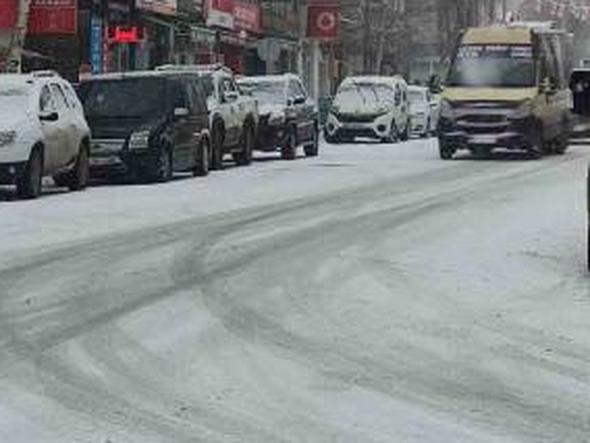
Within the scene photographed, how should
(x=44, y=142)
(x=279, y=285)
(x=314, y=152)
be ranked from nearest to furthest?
(x=279, y=285)
(x=44, y=142)
(x=314, y=152)

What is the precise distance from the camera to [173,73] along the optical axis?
30.6m

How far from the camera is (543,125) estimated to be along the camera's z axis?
3902 cm

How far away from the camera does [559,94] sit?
135ft

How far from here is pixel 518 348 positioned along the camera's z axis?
10.9m

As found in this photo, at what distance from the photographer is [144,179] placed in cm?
2966

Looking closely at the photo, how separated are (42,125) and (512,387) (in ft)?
56.2

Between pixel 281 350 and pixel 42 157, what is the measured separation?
51.2 feet

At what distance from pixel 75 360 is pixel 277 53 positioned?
69586 millimetres

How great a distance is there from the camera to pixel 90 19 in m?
50.1

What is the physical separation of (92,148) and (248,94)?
8.65m

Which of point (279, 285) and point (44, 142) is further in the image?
point (44, 142)

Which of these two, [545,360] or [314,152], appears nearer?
[545,360]

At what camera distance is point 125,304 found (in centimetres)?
1253

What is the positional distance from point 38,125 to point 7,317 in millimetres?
14082

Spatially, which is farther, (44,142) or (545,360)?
(44,142)

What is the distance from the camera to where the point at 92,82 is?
100.0 ft

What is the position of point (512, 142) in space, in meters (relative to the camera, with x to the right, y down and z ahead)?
(4.29, -1.57, 37.85)

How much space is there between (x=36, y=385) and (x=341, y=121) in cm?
4169

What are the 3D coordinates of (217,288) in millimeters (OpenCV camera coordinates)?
(-568, 486, 13739)

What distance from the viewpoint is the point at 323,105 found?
192ft

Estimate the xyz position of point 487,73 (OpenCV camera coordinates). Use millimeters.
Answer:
(3905, -3009, 38871)

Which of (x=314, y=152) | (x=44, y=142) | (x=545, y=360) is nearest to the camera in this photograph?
(x=545, y=360)
